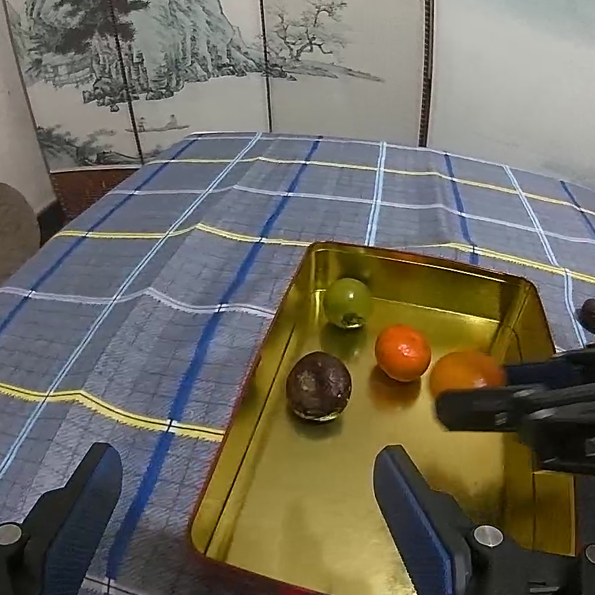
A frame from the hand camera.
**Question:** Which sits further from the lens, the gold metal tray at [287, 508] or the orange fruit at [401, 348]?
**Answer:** the orange fruit

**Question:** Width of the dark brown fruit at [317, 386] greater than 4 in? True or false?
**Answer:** false

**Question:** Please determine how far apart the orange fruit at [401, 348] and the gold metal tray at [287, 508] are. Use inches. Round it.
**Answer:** 5 in

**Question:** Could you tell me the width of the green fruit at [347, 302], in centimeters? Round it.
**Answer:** 3 cm

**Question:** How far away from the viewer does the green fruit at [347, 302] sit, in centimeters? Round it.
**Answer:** 28 cm

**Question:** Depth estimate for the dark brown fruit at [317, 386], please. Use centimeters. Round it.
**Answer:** 24 cm

